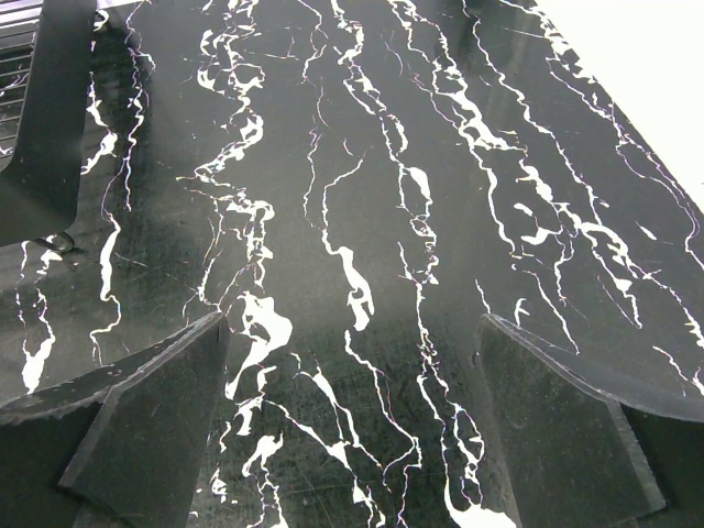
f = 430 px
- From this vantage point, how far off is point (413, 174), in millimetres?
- ~276 mm
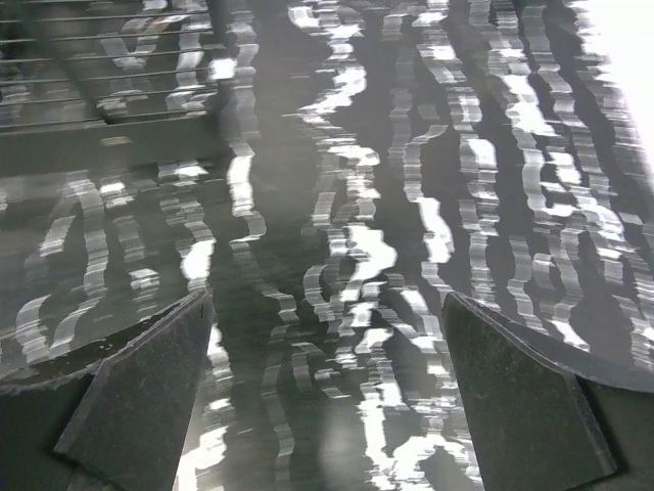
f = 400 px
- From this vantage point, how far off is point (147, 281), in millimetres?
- ~275 mm
